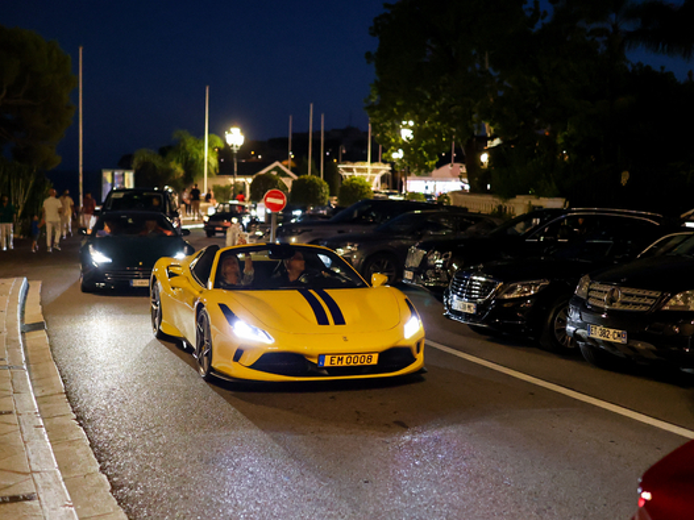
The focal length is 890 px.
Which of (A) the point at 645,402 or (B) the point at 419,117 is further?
(B) the point at 419,117

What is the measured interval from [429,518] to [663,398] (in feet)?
13.1

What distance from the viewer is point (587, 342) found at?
8.87 meters

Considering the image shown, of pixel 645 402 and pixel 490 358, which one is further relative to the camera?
pixel 490 358

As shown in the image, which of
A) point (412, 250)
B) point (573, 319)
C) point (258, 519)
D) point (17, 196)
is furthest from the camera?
point (17, 196)

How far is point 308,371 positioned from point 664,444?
288 centimetres

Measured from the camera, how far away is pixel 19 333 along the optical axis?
428 inches

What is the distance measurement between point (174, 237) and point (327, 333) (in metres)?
9.09

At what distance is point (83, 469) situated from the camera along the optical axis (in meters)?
5.71

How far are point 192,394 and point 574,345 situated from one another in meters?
4.61

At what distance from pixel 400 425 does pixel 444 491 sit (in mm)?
1541

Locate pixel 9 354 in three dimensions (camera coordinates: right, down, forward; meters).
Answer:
(-3.60, 1.01, 9.48)

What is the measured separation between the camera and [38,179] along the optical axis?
36644 millimetres

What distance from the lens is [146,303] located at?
14.3 meters

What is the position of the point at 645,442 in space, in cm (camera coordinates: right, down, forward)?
(215, 132, 646)

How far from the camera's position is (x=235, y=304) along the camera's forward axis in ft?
26.7

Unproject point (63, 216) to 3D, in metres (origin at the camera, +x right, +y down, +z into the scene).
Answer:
(-9.91, -1.52, 31.07)

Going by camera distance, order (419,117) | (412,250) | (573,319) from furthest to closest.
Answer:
1. (419,117)
2. (412,250)
3. (573,319)

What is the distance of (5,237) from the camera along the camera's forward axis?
1061 inches

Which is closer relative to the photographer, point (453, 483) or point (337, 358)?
point (453, 483)

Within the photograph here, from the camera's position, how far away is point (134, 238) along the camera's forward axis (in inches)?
624

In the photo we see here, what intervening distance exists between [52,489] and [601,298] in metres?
5.66

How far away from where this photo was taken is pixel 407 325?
814 cm
